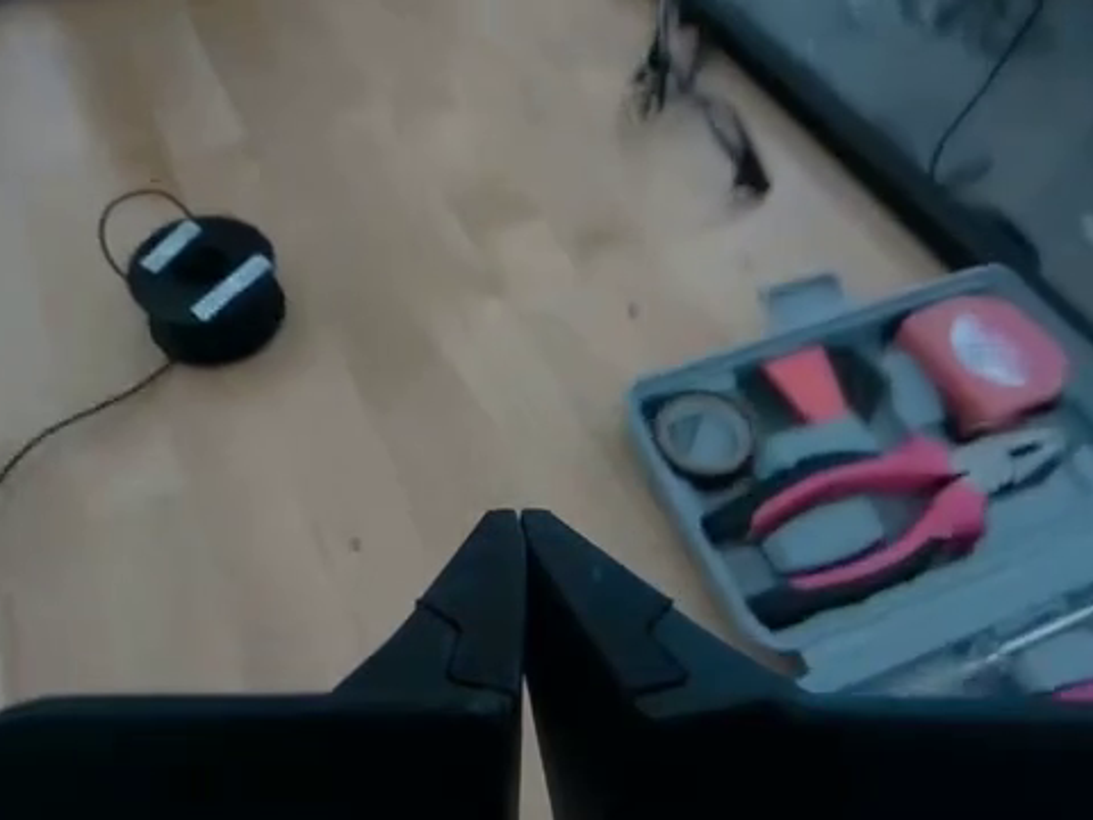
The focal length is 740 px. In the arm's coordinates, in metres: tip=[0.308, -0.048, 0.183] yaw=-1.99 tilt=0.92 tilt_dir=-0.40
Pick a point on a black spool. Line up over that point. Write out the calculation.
Black spool: at (206, 292)
Spot straight below the gripper: (495, 741)
Offset right in the image ~ -0.125 m
Offset up in the image ~ 0.181 m
Image right, in the arm's axes = (cos(yaw), sin(yaw)) = (cos(-1.99), sin(-1.99)) = (-0.407, -0.913)
Image up, in the arm's axes = (-sin(yaw), cos(yaw)) = (0.913, -0.407)
Move = offset right * image right + offset up * image up = -0.125 * (-0.407, -0.913) + 0.181 * (0.913, -0.407) = (0.216, 0.040) m
Goal = tip + move = (0.308, -0.048) + (0.216, 0.040) = (0.524, -0.008) m
Distance to move = sqrt(0.216**2 + 0.040**2) = 0.220 m
Lined up to begin with (within 0.02 m)? 0.220 >= 0.02, so no
